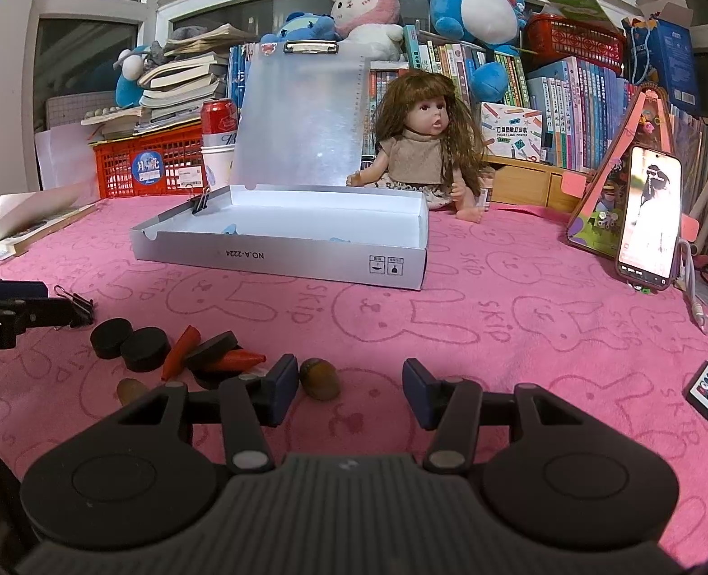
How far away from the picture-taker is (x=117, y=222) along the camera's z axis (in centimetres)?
45.9

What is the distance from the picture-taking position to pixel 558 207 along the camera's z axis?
52.9 cm

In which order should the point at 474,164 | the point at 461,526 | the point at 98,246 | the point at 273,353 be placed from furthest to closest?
the point at 474,164 → the point at 98,246 → the point at 273,353 → the point at 461,526

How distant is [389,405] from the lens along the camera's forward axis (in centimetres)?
16.7

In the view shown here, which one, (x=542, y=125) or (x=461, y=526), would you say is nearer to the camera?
(x=461, y=526)

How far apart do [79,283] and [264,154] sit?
38.1 centimetres

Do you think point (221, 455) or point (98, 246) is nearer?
point (221, 455)

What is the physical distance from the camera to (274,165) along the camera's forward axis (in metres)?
0.54

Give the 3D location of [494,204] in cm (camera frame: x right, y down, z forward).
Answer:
(25.2, -14.8, 55.4)

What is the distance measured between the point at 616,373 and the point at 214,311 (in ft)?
0.97

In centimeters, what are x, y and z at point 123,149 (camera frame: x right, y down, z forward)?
(-54.5, -32.5, 60.8)

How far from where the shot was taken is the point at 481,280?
29.6cm

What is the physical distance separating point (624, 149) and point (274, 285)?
448 mm

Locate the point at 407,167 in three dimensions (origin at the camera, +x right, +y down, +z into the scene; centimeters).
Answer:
(8.4, -18.9, 50.4)

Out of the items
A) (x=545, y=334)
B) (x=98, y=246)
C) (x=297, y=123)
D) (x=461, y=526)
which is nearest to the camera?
(x=461, y=526)

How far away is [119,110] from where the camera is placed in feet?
1.83

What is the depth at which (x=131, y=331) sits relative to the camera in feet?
0.63

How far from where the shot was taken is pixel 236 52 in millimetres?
506

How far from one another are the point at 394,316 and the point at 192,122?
0.57m

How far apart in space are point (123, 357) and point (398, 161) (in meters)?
0.47

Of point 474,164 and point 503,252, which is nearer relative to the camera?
point 503,252

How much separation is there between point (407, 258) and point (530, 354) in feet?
0.39

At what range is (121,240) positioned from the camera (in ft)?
1.23
